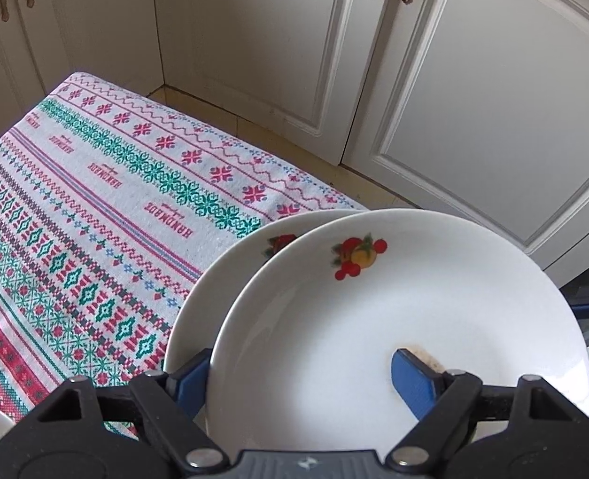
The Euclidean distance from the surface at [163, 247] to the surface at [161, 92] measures 40.1 inches.
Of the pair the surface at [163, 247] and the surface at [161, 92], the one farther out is the surface at [161, 92].
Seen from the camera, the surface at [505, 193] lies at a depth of 25.8 inches.
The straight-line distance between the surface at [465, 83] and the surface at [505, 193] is 10.2 inches.
